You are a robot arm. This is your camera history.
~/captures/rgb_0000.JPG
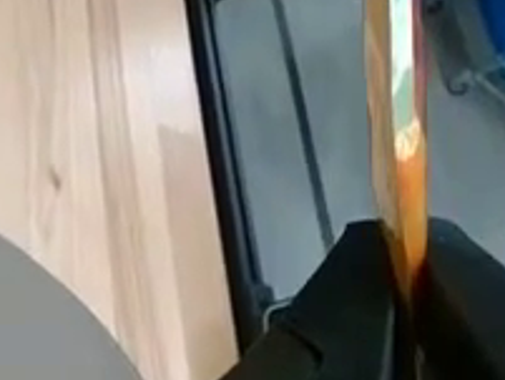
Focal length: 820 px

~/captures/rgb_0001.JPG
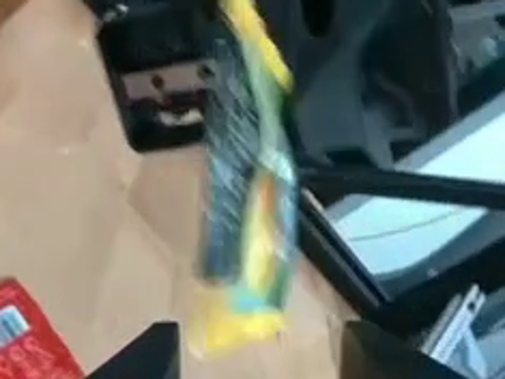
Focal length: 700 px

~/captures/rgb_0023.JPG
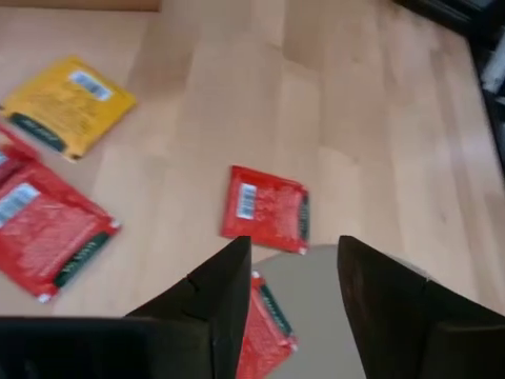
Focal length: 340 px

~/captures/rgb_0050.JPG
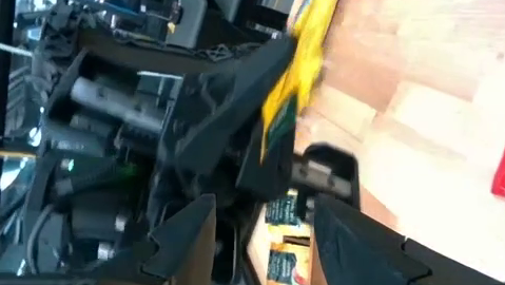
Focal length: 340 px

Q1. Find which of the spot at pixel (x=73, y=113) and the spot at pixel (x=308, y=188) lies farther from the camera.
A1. Of the spot at pixel (x=73, y=113) and the spot at pixel (x=308, y=188), the more remote from the camera is the spot at pixel (x=308, y=188).

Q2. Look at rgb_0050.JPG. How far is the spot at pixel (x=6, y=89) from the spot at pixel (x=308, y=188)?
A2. The real-world distance between the spot at pixel (x=6, y=89) and the spot at pixel (x=308, y=188) is approximately 3.350 meters.

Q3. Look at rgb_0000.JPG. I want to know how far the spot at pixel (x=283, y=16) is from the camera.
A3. From where the picture was taken, the spot at pixel (x=283, y=16) is about 2.566 meters away.

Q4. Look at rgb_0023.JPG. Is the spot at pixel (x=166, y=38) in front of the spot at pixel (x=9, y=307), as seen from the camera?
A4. No.

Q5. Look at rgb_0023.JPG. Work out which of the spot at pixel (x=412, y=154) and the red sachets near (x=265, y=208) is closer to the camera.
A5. The spot at pixel (x=412, y=154) and the red sachets near (x=265, y=208) differ in depth, and the closer of them is the red sachets near (x=265, y=208).

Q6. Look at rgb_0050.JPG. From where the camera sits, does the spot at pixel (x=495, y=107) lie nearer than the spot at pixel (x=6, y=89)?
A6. Yes.

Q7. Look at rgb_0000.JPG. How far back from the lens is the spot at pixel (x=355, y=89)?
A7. Along the camera's viewing axis, the spot at pixel (x=355, y=89) is 2.864 meters out.

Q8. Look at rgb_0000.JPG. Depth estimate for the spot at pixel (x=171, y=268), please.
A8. The z-distance from the camera to the spot at pixel (x=171, y=268) is 0.427 meters.

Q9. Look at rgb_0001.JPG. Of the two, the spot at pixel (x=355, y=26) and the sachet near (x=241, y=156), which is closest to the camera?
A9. Comparing how far the spot at pixel (x=355, y=26) and the sachet near (x=241, y=156) are from the camera, the nearer is the sachet near (x=241, y=156).

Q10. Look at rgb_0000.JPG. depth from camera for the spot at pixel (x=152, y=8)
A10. The estimated depth of the spot at pixel (x=152, y=8) from the camera is 0.494 meters.

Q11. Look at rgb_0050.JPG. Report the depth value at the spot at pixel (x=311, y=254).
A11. Along the camera's viewing axis, the spot at pixel (x=311, y=254) is 0.438 meters out.

